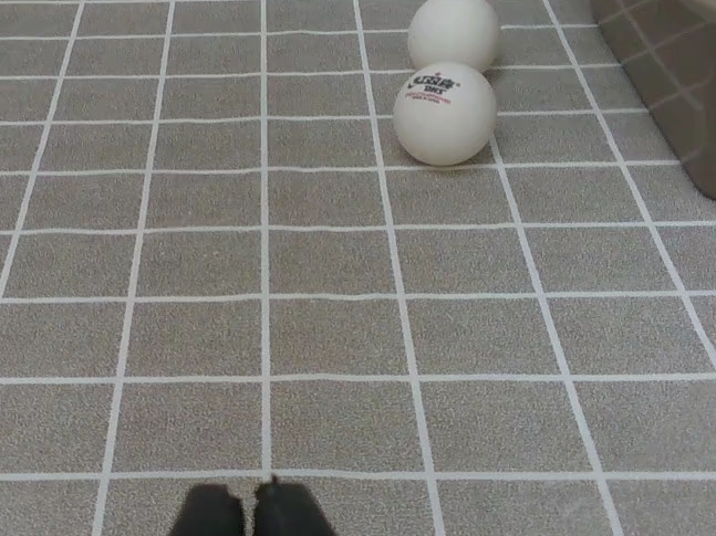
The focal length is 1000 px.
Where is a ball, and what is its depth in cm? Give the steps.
Position in the image: (445, 106)
Edges: (444, 62), (444, 166)
Apparent span = 166 - 62 = 104 px
True span ~ 4.2 cm
Depth = focal length * true span / apparent span = 1000 * 4.2 / 104 = 40.4 cm
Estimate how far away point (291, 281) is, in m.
0.359
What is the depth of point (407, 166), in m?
0.414
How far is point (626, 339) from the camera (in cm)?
33.8
